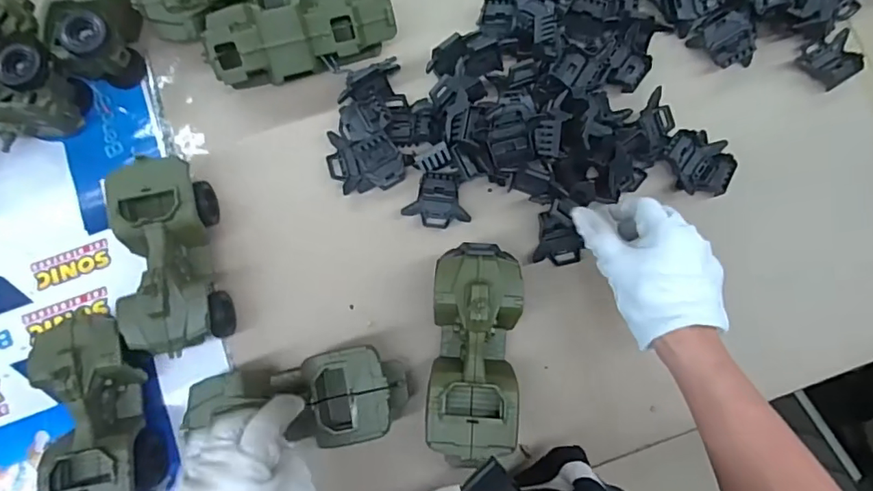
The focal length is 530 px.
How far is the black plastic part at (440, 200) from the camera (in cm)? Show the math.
Edges: (400, 212), (467, 213)
Real size: about 6.9 cm
Size in pixels = sqrt((467 - 400)^2 + (213 - 212)^2) = 67 px
Distance from the camera = focal length * real size / size in pixels = 530 * 6.9 / 67 = 54.6 cm
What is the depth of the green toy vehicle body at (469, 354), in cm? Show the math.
Edges: (479, 242), (470, 467)
Real size: about 20.6 cm
Size in pixels = sqrt((479 - 470)^2 + (467 - 242)^2) = 225 px
Distance from the camera = focal length * real size / size in pixels = 530 * 20.6 / 225 = 48.5 cm
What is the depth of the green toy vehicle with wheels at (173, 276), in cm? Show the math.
Edges: (141, 156), (173, 356)
Real size: about 19.3 cm
Size in pixels = sqrt((173 - 141)^2 + (356 - 156)^2) = 203 px
Distance from the camera = focal length * real size / size in pixels = 530 * 19.3 / 203 = 50.4 cm
